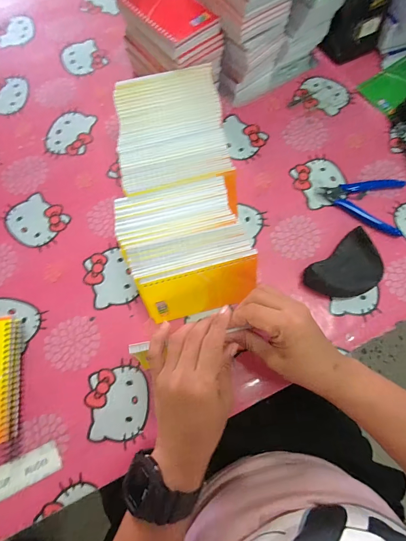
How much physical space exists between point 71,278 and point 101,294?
0.151ft

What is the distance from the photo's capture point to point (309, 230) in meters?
0.418

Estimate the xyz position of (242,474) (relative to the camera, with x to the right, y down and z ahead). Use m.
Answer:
(0.046, 0.234, 0.350)

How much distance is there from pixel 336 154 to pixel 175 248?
301 millimetres

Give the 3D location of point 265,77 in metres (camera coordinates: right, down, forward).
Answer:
(0.102, -0.314, 0.497)

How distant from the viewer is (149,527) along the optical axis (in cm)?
24.4

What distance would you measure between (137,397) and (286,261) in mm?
252

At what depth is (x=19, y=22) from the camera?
0.558m

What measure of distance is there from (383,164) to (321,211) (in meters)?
0.128

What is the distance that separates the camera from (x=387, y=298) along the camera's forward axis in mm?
389

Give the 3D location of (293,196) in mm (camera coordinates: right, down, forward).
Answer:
(129, -106, 437)

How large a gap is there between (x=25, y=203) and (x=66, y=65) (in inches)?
10.58

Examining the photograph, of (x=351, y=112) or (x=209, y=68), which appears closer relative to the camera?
(x=209, y=68)

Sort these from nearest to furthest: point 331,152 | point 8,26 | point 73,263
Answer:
point 73,263, point 331,152, point 8,26

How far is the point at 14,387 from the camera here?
0.347 m

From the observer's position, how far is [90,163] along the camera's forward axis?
0.460 m

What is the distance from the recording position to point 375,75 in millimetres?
499

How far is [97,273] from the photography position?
40.3 cm

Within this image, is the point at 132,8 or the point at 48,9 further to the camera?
the point at 48,9

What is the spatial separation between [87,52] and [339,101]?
435mm

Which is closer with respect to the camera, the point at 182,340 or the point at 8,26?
the point at 182,340

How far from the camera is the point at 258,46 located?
1.403 feet

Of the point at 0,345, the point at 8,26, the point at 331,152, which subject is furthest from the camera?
the point at 8,26
